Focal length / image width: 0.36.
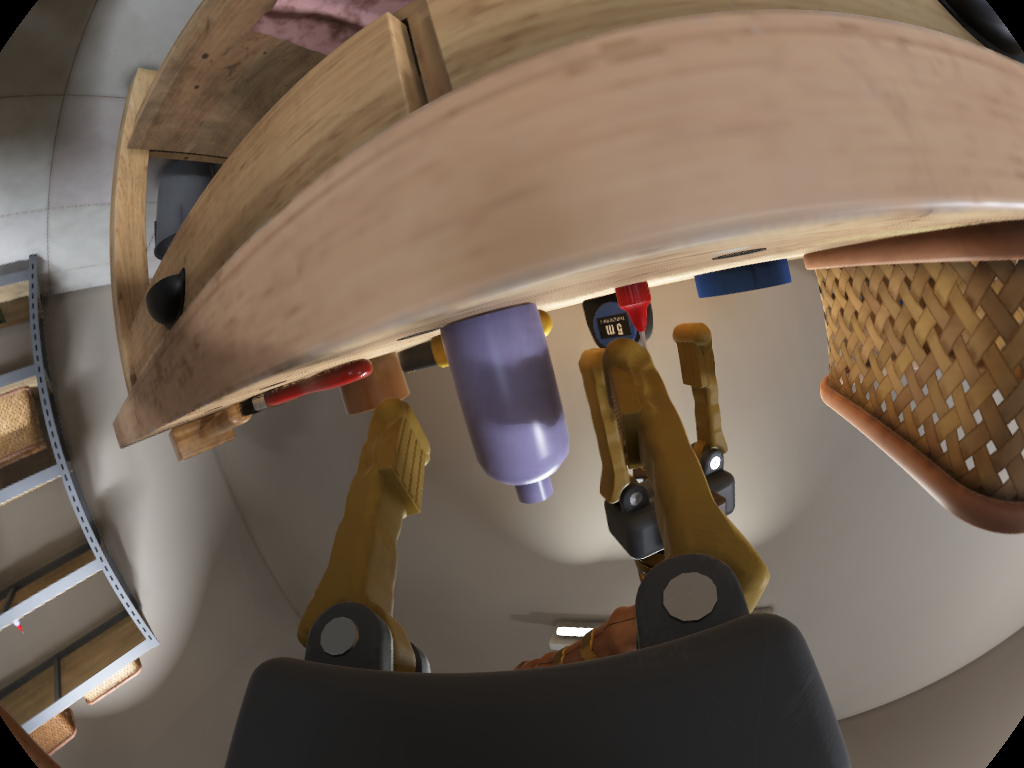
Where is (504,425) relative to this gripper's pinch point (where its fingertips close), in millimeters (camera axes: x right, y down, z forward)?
(-2, 6, -15)

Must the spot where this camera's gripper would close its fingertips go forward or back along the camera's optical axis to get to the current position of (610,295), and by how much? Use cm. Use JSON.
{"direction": "forward", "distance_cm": 23.9}

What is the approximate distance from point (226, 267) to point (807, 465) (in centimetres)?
87.5

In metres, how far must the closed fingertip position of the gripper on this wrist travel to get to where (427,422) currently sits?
0.764

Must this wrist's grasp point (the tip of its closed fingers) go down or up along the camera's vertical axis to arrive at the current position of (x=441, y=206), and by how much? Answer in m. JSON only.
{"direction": "up", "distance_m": 0.044}

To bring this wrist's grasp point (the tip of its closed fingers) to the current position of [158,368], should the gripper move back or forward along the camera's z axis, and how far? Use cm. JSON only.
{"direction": "forward", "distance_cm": 2.5}

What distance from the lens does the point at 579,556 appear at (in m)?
0.810

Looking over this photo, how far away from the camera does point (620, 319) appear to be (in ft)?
1.217

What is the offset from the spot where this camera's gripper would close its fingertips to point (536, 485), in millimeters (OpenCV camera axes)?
(10, 31, 1)

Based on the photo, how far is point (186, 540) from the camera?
119.1cm

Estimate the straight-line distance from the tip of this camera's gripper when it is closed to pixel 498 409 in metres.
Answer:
0.016

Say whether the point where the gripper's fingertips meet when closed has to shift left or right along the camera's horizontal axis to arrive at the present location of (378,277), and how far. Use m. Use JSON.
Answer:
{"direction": "left", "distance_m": 0.030}

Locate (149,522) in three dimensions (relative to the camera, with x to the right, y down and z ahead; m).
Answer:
(-1.702, 0.650, 1.033)

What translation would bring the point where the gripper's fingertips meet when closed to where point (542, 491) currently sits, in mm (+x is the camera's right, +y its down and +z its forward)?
(12, 34, 2)

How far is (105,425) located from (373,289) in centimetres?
200.5

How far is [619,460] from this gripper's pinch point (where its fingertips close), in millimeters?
105

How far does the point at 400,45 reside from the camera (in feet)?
0.386

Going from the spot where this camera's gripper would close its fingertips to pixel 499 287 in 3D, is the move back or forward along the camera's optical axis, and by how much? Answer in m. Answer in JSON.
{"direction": "back", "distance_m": 0.066}

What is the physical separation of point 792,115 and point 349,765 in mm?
120

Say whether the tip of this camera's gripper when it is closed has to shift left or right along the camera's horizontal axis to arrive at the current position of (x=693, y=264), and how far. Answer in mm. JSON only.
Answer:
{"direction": "right", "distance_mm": 65}
